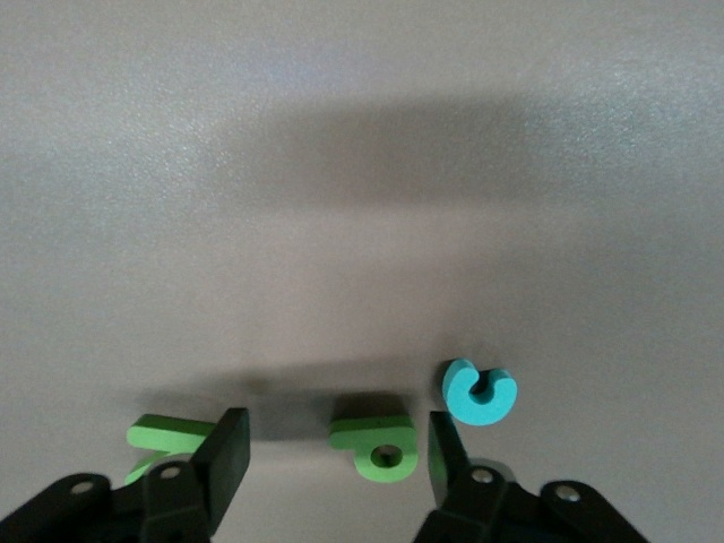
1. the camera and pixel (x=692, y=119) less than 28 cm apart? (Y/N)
Y
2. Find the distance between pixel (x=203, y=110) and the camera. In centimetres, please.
13.5
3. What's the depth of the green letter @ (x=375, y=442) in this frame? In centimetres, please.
15.9
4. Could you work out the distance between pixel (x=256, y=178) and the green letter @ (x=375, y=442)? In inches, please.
4.0
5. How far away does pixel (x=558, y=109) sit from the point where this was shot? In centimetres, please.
13.8
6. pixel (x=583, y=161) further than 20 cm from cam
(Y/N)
N
